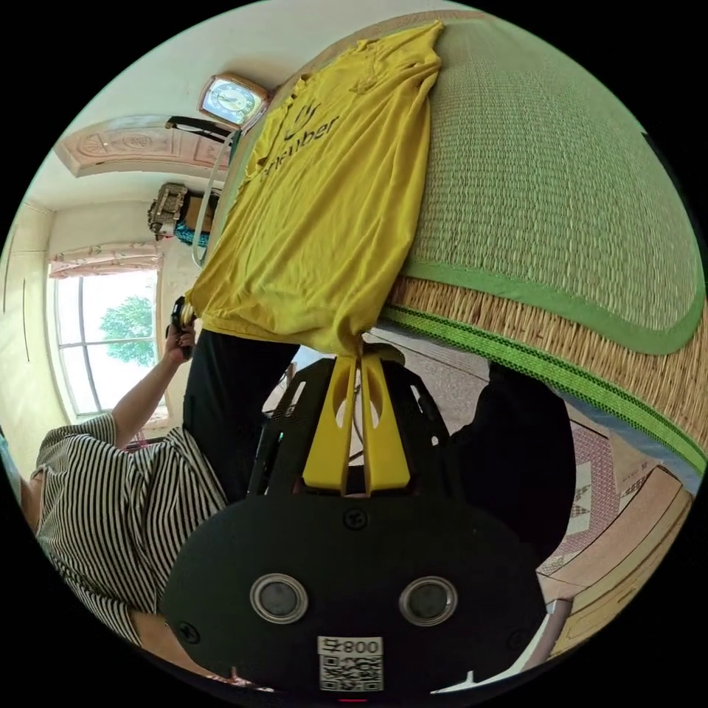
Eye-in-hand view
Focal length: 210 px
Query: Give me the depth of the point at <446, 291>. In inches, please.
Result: 4.9 in, roughly.
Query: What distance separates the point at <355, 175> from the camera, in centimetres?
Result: Roughly 16.7 cm.
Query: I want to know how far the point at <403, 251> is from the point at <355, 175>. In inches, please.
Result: It's about 4.9 in.
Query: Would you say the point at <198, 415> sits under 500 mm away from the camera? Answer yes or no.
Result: yes
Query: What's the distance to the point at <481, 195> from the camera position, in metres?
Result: It's 0.097 m away.
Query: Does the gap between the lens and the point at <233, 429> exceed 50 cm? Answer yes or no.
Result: no
